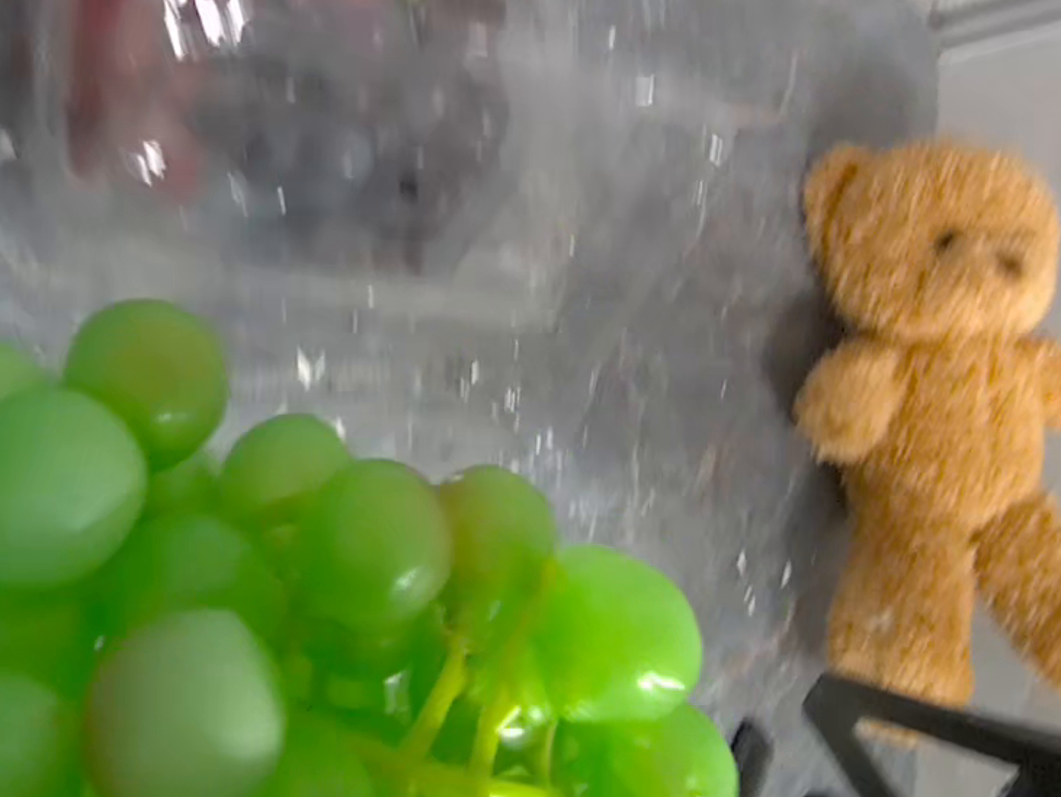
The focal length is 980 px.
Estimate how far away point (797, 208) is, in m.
0.56
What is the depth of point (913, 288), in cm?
52.1
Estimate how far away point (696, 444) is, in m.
0.48
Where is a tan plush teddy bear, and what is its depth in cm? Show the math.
Pixel: (935, 400)
Edge pixels: (946, 143), (999, 623)
Span in the image = √((999 - 946)² + (623 - 143)²) = 483 px
Actual span ≈ 24.9 cm
Depth = focal length · actual span / span in the image = 980 · 24.9 / 483 = 50.5 cm
